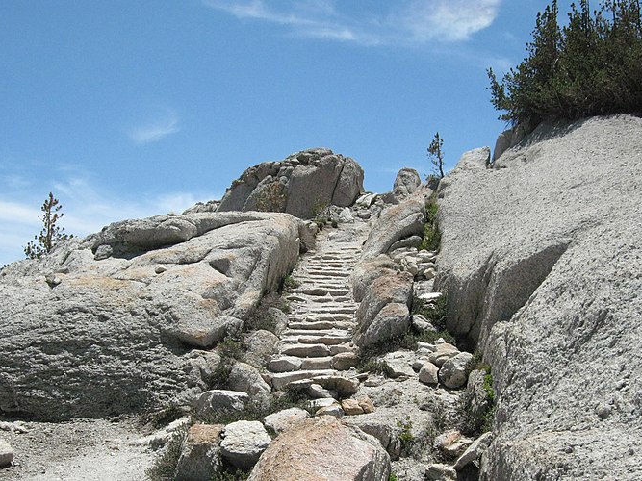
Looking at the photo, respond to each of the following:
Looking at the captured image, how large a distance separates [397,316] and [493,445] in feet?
18.3

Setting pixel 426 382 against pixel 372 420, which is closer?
pixel 372 420

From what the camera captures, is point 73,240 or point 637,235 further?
point 73,240

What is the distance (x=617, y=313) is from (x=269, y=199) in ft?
73.2

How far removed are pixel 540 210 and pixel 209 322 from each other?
6.56 meters

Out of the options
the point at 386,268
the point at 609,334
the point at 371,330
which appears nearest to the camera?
the point at 609,334

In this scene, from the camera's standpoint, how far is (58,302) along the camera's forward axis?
12.8 m

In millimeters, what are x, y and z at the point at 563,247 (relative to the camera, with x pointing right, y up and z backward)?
(3660, -109, -10521)

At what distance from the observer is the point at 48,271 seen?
16.2 m

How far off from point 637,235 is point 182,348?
782cm

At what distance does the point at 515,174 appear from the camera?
1736 centimetres

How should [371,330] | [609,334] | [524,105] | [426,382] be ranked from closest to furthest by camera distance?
[609,334] → [426,382] → [371,330] → [524,105]

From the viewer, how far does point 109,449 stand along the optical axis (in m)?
10.5

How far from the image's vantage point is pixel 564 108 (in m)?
19.9

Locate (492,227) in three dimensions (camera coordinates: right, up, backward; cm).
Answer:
(359, 27, -1463)

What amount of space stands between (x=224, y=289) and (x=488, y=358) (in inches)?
229

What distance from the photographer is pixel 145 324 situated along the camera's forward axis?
12.7 meters

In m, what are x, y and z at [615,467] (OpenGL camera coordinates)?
(2.43, -1.87, -5.74)

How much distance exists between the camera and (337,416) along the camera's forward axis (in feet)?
33.5

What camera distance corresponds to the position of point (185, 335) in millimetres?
12715

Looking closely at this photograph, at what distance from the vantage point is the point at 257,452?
28.2 ft

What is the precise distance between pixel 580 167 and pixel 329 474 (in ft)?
33.5

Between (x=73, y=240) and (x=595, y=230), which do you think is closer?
(x=595, y=230)
